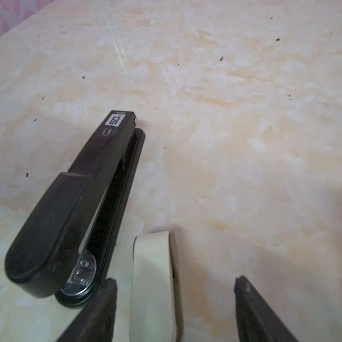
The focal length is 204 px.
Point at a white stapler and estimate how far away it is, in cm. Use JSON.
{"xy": [155, 289], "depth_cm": 11.2}
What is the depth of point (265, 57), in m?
0.26
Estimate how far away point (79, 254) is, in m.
0.12
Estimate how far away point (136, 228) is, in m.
0.17
